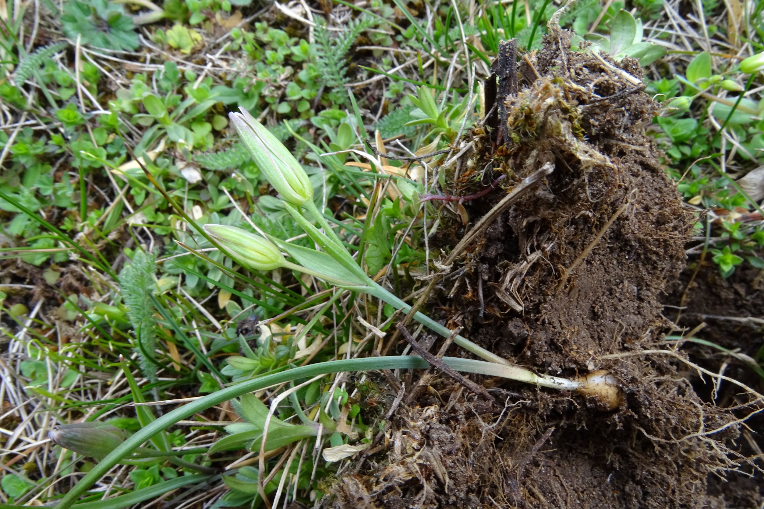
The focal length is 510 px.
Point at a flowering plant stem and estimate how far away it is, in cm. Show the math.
Position in the image: (435, 326)
Endpoints: (371, 288), (510, 364)
Apparent size = √((510 - 371)² + (364 - 288)²) = 158 px
True size ≈ 2.2 cm
Distance = focal length × true size / apparent size = 510 × 2.2 / 158 = 7.1 cm
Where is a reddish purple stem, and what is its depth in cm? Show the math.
Position in the image: (461, 198)
Endpoints: (421, 201), (506, 175)
Apparent size = √((506 - 421)² + (201 - 175)²) = 89 px
True size ≈ 1.2 cm
Distance = focal length × true size / apparent size = 510 × 1.2 / 89 = 6.9 cm
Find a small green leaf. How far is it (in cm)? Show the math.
Position in the image: (323, 265)
Endpoints: (279, 243), (365, 285)
Apparent size = √((365 - 279)² + (285 - 243)²) = 96 px
True size ≈ 1.3 cm
Distance = focal length × true size / apparent size = 510 × 1.3 / 96 = 6.9 cm
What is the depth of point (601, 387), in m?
0.071
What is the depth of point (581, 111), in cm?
6.4
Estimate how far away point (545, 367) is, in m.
0.071
